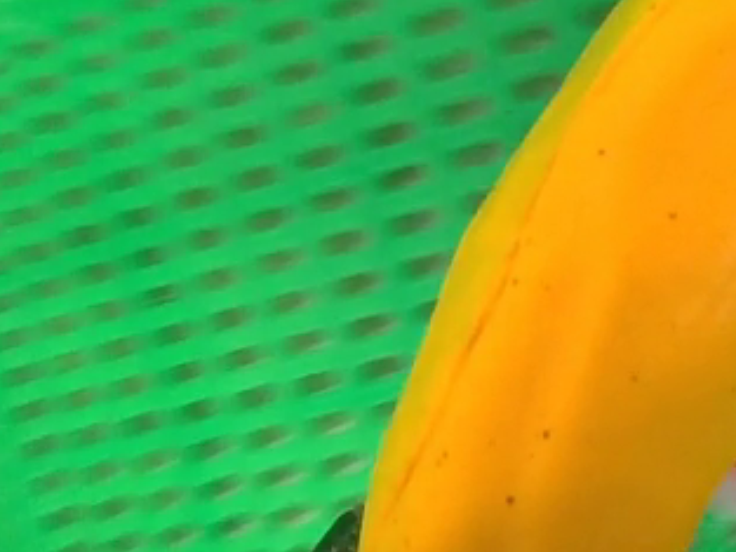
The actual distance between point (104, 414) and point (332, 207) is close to 57 mm.
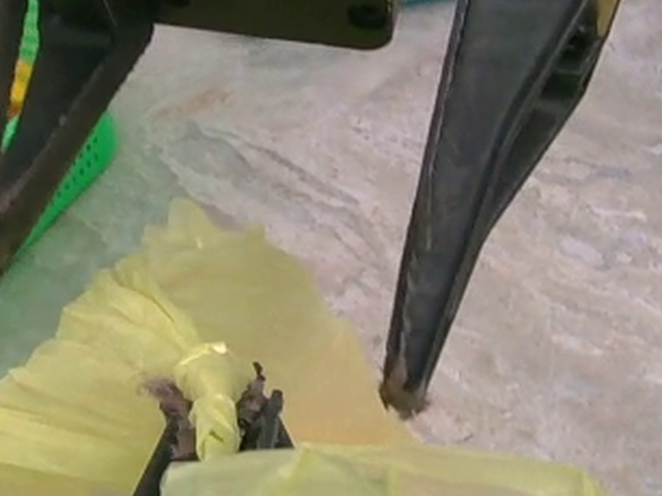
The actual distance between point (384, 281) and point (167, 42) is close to 306 mm.
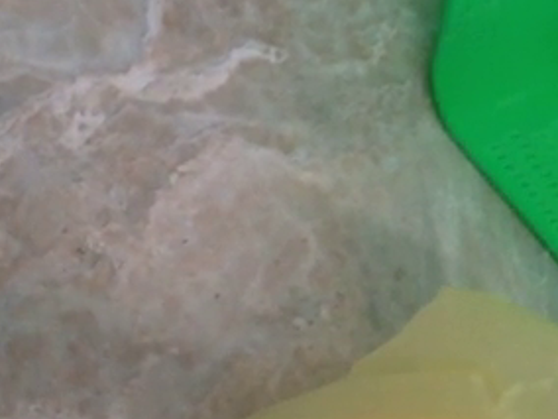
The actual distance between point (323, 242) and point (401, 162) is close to 79 mm.
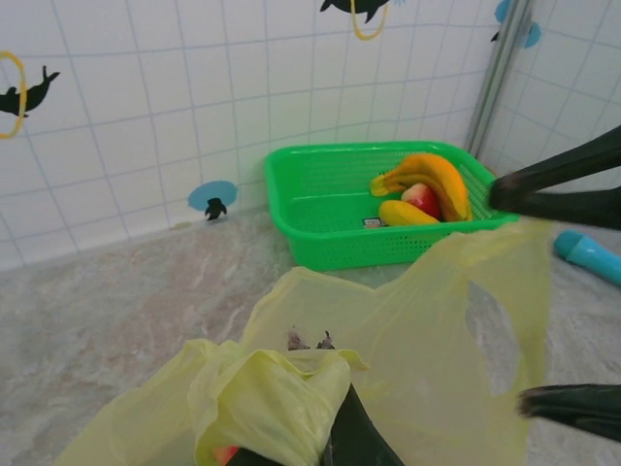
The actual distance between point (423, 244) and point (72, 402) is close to 481 mm.
